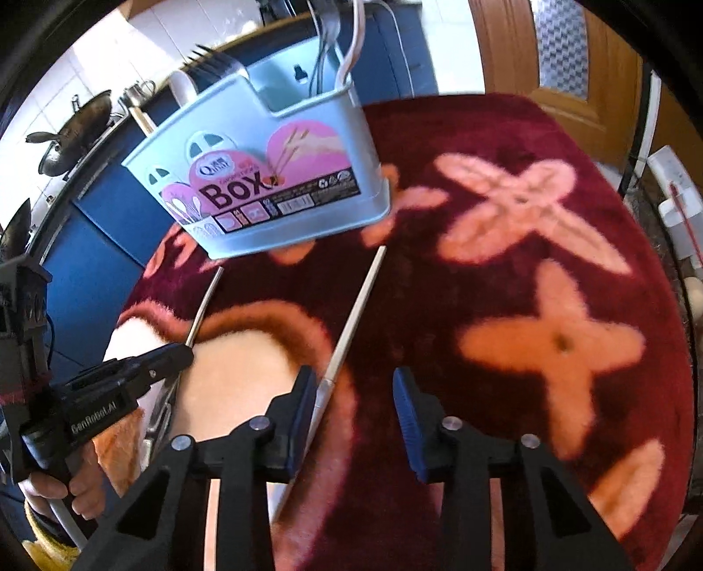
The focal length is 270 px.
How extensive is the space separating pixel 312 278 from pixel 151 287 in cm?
23.2

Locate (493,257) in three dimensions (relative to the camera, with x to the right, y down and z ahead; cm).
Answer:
(8.5, -2.9, 14.5)

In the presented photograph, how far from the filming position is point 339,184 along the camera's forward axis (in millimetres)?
170

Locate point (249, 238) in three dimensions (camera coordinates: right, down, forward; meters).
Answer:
(-0.088, -0.057, 0.215)

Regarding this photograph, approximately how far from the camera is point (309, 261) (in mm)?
191

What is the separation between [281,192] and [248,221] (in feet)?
0.138

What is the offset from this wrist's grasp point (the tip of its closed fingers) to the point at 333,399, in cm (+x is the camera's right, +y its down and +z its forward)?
(-1.1, 1.1, 0.2)

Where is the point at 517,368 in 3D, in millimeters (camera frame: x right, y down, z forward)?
(77, 30, 107)

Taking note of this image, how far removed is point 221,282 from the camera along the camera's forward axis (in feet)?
0.705

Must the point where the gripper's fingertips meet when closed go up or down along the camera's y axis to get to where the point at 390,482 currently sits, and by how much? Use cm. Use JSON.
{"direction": "down", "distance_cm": 4.3}

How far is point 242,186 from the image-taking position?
16.6cm

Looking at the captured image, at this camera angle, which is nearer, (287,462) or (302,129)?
(287,462)

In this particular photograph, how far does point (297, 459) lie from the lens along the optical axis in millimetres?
73

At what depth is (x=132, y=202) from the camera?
46.6cm

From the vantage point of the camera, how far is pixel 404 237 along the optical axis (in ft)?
0.582

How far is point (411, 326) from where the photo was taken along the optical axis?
0.452 feet

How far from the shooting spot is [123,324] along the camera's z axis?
24.5 centimetres

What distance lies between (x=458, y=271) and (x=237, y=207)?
164mm

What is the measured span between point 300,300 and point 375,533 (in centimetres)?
14.1

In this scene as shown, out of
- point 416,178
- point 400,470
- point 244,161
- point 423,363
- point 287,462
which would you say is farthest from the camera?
point 416,178

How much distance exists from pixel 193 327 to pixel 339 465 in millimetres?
154

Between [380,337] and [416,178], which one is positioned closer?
[380,337]

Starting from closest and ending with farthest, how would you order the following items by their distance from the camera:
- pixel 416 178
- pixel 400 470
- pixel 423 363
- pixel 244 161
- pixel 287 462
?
1. pixel 287 462
2. pixel 400 470
3. pixel 423 363
4. pixel 244 161
5. pixel 416 178

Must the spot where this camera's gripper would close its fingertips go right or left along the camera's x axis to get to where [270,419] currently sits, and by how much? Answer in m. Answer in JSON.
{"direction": "left", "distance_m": 0.028}

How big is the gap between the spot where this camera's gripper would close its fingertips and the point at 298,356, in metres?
0.038

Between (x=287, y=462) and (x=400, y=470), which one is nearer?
(x=287, y=462)

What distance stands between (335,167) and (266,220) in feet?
0.236
